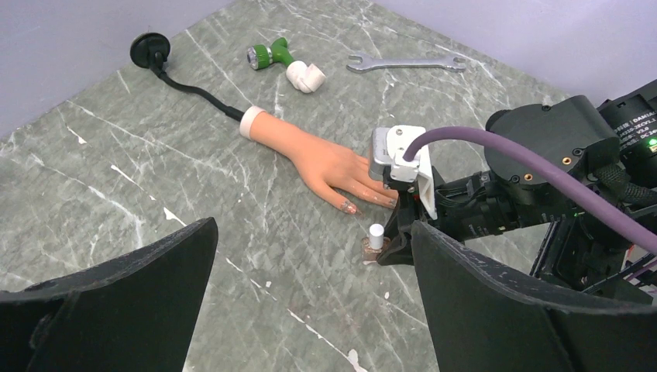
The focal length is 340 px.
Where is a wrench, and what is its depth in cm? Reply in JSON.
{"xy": [450, 63], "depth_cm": 62.2}
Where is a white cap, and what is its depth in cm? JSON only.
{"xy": [377, 229], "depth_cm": 36.0}
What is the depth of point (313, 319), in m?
0.383
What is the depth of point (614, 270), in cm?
42.5
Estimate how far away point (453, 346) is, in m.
0.100
